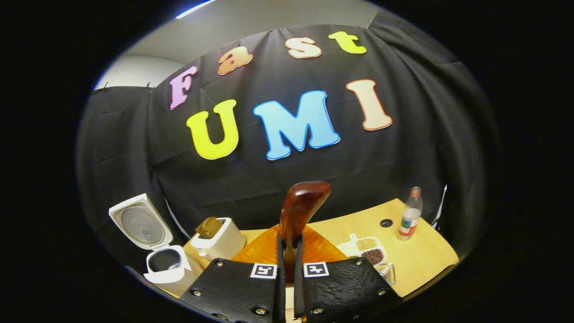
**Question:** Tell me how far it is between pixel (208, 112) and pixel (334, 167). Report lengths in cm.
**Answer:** 81.3 centimeters

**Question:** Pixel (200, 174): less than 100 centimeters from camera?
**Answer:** yep

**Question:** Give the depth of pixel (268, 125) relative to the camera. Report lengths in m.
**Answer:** 0.713 meters

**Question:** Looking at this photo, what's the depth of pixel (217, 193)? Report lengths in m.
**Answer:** 0.793 meters

